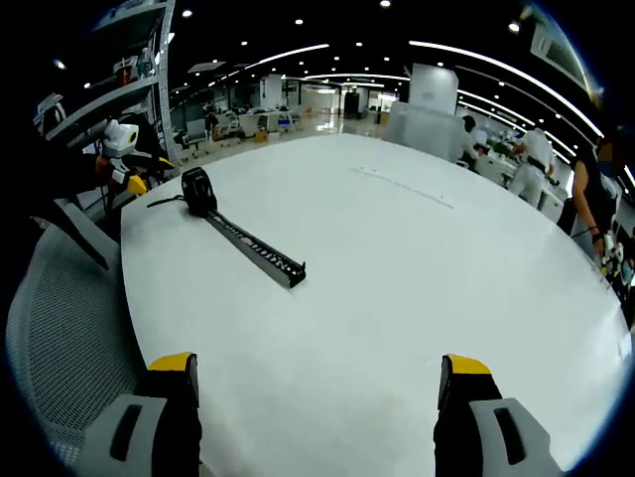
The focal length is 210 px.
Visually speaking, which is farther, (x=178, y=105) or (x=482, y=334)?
(x=178, y=105)

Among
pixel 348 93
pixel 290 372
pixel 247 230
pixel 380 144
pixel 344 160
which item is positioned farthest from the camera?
pixel 348 93

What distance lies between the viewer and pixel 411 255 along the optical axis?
0.27 m

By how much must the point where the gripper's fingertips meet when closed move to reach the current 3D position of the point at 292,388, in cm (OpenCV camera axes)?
(-2.7, 4.9, 2.1)

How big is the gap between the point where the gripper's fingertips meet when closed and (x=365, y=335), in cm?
7.2

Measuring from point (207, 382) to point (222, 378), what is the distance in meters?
0.02

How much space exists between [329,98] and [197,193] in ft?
20.01

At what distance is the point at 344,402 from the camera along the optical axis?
13.8 centimetres

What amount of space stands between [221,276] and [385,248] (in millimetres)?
213

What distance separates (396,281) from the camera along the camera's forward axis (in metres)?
0.23

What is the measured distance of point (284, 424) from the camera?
122 mm

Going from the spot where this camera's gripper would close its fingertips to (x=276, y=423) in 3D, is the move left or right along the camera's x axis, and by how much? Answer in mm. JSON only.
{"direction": "left", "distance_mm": 38}

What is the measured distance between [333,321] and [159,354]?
187 millimetres

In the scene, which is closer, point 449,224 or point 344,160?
point 449,224

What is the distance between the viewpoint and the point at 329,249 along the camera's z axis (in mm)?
270

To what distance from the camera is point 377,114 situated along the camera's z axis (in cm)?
453.8

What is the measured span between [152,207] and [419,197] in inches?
24.20

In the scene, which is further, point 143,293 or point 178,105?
point 178,105

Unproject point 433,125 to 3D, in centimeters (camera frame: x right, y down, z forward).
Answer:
(62.0, -69.9, 87.9)

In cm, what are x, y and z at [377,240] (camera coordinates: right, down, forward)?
(8.0, -1.7, 28.6)

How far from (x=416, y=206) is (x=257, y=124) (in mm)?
4412

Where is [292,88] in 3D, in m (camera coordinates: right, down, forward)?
(-0.773, -4.502, 4.453)

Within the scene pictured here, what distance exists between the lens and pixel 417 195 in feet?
1.32

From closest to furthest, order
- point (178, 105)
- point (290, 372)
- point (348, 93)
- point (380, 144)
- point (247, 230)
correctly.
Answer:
point (290, 372) < point (247, 230) < point (380, 144) < point (178, 105) < point (348, 93)

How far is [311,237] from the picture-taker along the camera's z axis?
288 millimetres

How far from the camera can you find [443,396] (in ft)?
0.24

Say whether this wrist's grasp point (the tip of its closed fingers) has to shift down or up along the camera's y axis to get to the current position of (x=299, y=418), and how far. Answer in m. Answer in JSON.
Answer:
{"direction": "down", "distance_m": 0.068}
